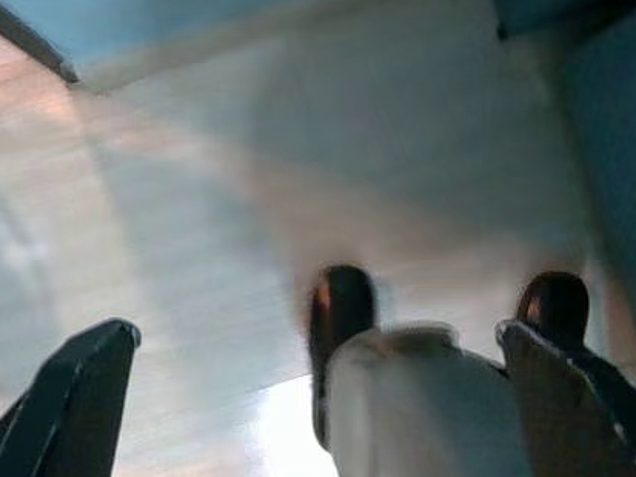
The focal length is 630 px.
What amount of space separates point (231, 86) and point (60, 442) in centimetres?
63.8

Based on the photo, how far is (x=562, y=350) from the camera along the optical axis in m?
0.10

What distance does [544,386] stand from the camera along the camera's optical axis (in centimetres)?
9.9

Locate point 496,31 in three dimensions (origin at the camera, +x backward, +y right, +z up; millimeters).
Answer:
(-697, 194, 226)

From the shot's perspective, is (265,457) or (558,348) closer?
(558,348)

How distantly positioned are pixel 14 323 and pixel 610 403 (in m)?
0.72

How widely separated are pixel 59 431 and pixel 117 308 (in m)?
0.65

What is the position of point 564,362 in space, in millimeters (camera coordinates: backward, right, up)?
(-93, 35, -18)

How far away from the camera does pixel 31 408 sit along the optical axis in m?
0.08

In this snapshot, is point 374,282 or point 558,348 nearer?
point 558,348

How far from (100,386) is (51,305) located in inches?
25.90

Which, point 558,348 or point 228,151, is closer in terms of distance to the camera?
point 558,348

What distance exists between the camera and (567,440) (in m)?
0.09

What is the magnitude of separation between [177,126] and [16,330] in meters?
0.29

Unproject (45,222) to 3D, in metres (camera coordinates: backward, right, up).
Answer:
(-0.679, -0.303, 0.018)

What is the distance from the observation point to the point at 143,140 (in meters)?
0.68

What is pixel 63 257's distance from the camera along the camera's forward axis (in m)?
0.68

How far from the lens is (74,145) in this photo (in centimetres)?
67.3

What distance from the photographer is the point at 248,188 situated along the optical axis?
69.2 centimetres

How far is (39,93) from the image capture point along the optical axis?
2.216ft

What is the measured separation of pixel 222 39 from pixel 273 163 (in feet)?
0.47
